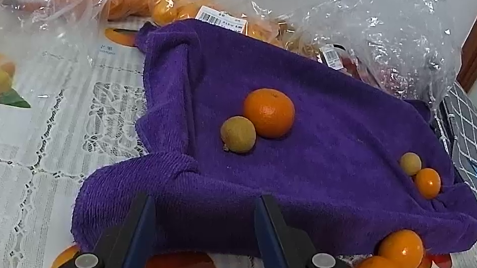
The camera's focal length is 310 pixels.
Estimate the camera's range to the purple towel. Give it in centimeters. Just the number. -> 27.8
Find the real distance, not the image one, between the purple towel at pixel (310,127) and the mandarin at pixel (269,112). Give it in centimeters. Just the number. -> 7.2
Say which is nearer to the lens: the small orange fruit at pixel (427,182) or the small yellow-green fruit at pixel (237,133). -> small yellow-green fruit
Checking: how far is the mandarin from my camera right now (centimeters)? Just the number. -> 22.9
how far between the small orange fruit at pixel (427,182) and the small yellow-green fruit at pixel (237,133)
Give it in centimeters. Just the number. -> 20.6
